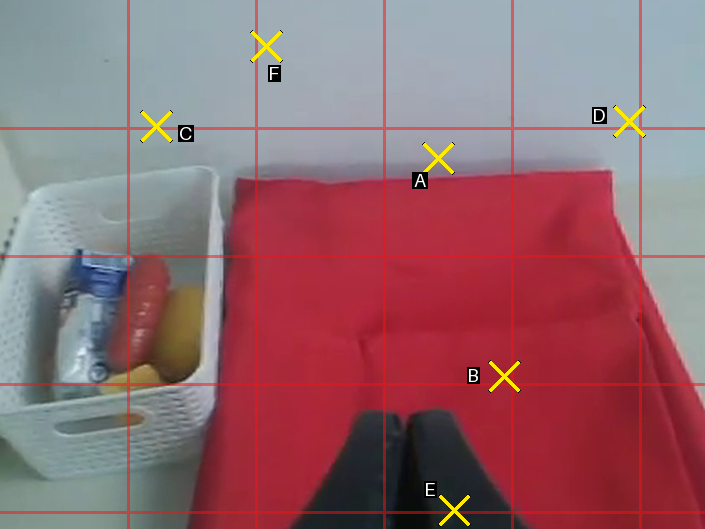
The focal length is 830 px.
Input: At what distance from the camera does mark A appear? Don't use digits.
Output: sixty-nine centimetres
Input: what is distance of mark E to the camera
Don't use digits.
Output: nine centimetres
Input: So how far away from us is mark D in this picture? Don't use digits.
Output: sixty-six centimetres
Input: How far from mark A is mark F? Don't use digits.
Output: seventeen centimetres
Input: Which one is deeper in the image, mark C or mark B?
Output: mark C
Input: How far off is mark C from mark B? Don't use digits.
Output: thirty-three centimetres
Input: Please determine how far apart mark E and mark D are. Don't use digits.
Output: sixty-two centimetres
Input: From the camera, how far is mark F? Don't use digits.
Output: sixty-one centimetres
